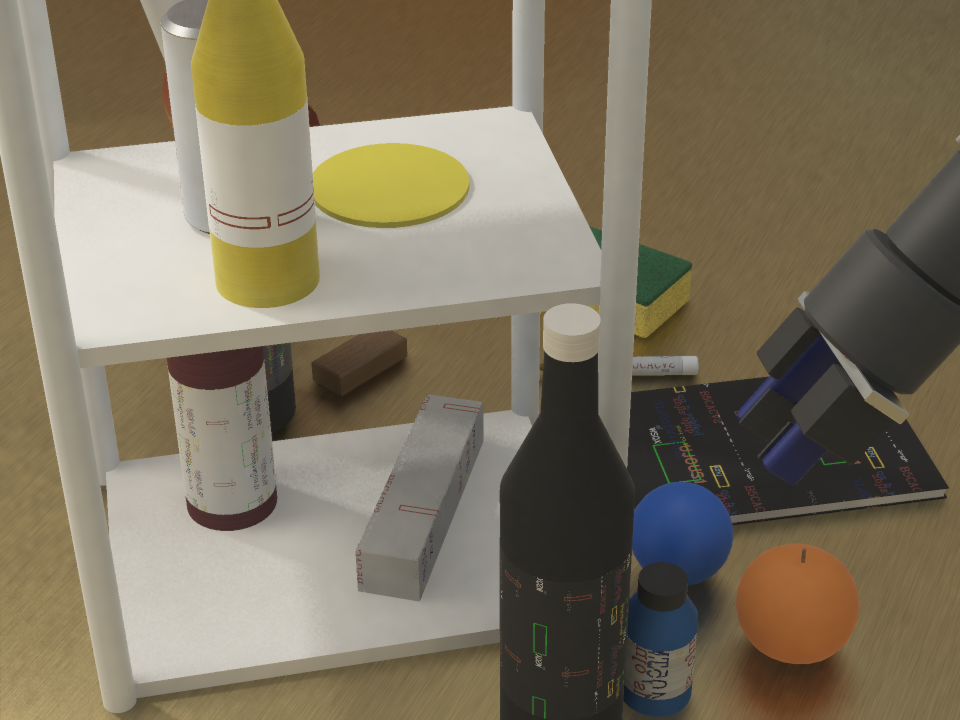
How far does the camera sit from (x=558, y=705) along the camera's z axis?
1.031 meters

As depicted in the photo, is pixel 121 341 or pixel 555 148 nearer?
pixel 121 341

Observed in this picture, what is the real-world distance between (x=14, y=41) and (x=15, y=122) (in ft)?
0.138

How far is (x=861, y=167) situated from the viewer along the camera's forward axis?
1663 mm

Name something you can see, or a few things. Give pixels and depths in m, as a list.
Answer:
- box (420, 498): 1.192 m
- coaster (389, 185): 1.091 m

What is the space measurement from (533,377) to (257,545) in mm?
246

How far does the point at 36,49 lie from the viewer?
108.3cm

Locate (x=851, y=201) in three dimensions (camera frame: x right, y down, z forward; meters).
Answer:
(0.341, -0.146, 1.611)

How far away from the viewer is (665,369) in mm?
1382

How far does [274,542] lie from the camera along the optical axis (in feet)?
3.977

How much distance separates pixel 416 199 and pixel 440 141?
83 millimetres

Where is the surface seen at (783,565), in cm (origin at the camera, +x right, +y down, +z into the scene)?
(19.1, 12.9, 110.3)

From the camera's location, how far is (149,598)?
1167 millimetres

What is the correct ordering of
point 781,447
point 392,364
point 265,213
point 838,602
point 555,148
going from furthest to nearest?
point 555,148 → point 392,364 → point 838,602 → point 265,213 → point 781,447

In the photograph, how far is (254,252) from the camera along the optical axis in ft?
3.168

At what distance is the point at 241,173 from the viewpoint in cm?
93.7

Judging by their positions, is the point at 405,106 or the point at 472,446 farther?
the point at 405,106

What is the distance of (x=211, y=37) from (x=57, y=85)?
0.238 m
